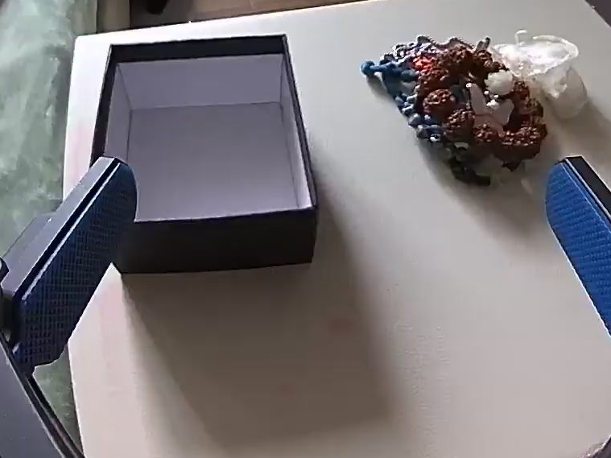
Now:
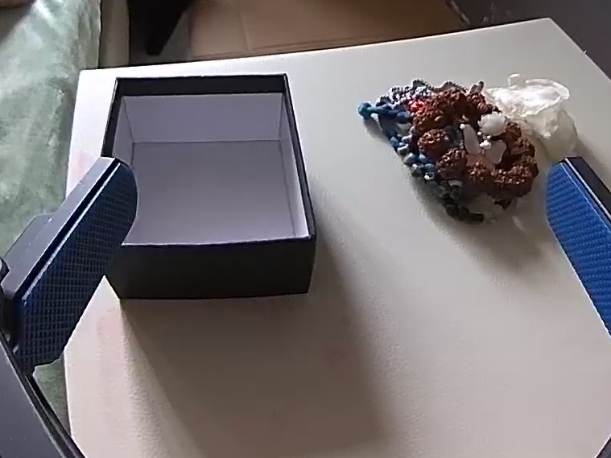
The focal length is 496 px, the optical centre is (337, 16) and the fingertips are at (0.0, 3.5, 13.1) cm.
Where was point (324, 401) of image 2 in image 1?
[331, 373]
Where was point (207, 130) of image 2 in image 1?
[205, 95]
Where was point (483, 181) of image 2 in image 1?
[490, 143]
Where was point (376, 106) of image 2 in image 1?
[379, 64]
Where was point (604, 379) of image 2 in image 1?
out of view
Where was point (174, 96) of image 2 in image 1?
[170, 61]
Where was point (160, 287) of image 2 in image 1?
[162, 261]
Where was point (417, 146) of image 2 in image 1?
[423, 107]
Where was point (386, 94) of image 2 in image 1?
[390, 51]
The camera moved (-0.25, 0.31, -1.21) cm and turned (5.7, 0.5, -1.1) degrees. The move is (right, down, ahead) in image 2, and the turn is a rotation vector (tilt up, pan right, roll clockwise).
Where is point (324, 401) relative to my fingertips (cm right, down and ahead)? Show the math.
Match in image 1: (331, 373)
Lens distortion: too large to triangulate
Depth by eye ≈ 18.3 cm
Right of the camera ≈ -0.6 cm
Down from the camera ≈ 18.2 cm
From the fingertips = (right, down, depth) − fingertips = (-0.6, 18.2, 18.3) − (0.0, 3.5, 13.1) = (-0.6, 14.7, 5.2) cm
Is that point where the fingertips would close? no
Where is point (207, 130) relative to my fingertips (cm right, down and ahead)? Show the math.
Match in image 1: (205, 95)
Lens distortion: too large to triangulate
Depth by eye ≈ 30.5 cm
Right of the camera ≈ -8.4 cm
Down from the camera ≈ 7.3 cm
From the fingertips = (right, down, depth) − fingertips = (-8.4, 7.3, 30.5) − (0.0, 3.5, 13.1) = (-8.4, 3.8, 17.4) cm
Is that point where the fingertips would close? no
